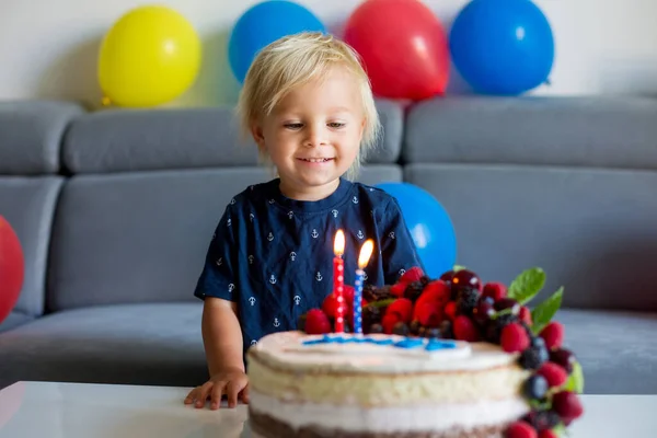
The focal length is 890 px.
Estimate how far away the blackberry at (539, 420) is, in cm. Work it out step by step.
Edge pixels: (523, 420), (555, 412)
Actual size ≈ 3.1 cm
Apparent size = √((555 - 523)² + (420 - 412)²) = 33 px
Distance = focal length · actual size / apparent size = 890 · 3.1 / 33 = 83.6 cm
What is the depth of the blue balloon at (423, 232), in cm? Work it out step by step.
Edge pixels: (401, 182), (451, 269)
Actual size ≈ 25.6 cm
Apparent size = √((451 - 401)² + (269 - 182)²) = 100 px
Distance = focal length · actual size / apparent size = 890 · 25.6 / 100 = 227.8 cm
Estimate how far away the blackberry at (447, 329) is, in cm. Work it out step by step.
Edge pixels: (445, 320), (447, 338)
Actual size ≈ 2.0 cm
Apparent size = √((447 - 445)² + (338 - 320)²) = 18 px
Distance = focal length · actual size / apparent size = 890 · 2.0 / 18 = 98.9 cm
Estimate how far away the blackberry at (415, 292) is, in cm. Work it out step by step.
Edge pixels: (420, 281), (409, 299)
Actual size ≈ 2.4 cm
Apparent size = √((420 - 409)² + (299 - 281)²) = 21 px
Distance = focal length · actual size / apparent size = 890 · 2.4 / 21 = 101.7 cm
